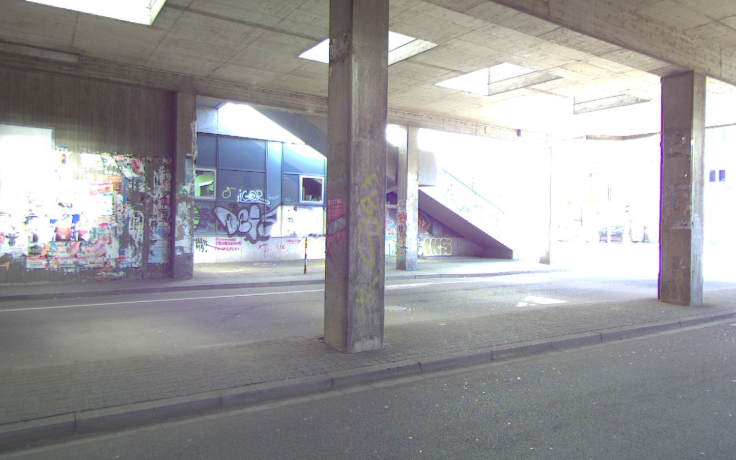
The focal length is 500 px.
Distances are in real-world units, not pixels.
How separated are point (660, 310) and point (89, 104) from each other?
39.3ft

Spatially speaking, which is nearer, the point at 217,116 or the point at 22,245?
the point at 22,245

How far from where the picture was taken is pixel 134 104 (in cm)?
1162

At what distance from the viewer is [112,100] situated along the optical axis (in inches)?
448

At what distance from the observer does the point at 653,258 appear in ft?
32.1

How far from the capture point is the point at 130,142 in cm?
1159

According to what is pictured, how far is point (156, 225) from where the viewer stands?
1200 cm

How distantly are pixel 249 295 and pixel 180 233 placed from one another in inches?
133

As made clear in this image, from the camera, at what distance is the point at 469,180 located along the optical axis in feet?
74.0

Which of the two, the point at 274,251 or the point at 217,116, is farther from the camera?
the point at 274,251

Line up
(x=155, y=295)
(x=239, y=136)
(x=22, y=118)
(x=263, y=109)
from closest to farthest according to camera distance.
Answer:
(x=155, y=295), (x=22, y=118), (x=263, y=109), (x=239, y=136)

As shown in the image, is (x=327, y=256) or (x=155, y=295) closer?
(x=327, y=256)

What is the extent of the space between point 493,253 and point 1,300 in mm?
17799

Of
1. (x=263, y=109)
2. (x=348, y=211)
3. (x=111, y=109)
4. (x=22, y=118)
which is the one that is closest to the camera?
(x=348, y=211)

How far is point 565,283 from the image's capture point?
41.0 feet

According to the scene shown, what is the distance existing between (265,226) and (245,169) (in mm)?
2011

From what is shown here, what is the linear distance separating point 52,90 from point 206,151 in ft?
18.4

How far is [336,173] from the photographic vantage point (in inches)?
211

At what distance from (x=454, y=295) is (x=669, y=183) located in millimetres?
4386

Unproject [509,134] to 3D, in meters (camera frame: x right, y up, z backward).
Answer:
(5.18, 3.42, -18.67)

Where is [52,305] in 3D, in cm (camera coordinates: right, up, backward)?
(-531, -122, -824)

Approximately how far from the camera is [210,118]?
52.5 feet

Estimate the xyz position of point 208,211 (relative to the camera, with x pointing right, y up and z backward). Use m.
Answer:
(-5.23, 0.58, -16.14)
